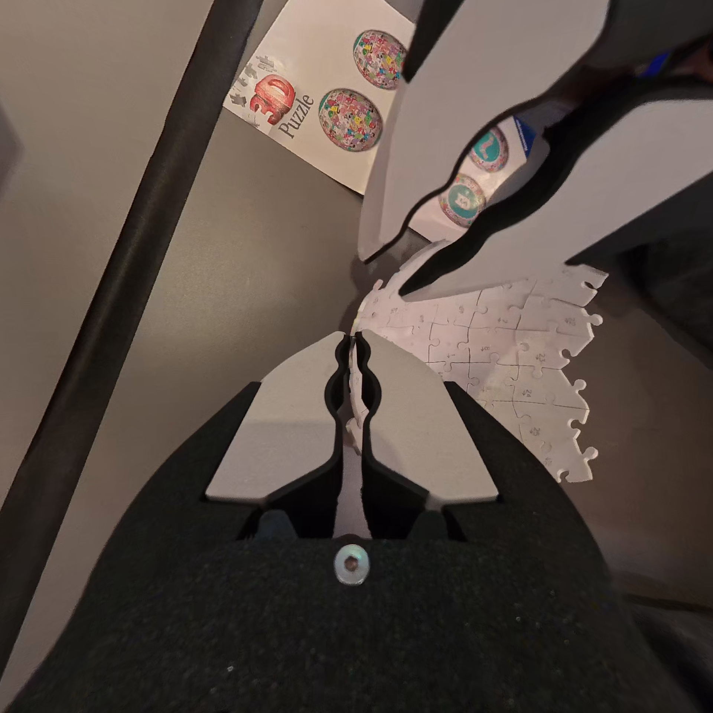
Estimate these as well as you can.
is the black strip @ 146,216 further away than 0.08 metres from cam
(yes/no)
yes
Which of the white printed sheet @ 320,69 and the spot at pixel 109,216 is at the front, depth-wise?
the spot at pixel 109,216
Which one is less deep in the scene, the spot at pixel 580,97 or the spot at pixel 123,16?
the spot at pixel 580,97
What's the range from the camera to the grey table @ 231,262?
0.177 metres
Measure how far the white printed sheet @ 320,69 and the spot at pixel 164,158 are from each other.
0.122 metres
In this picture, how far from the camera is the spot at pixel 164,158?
0.170 metres
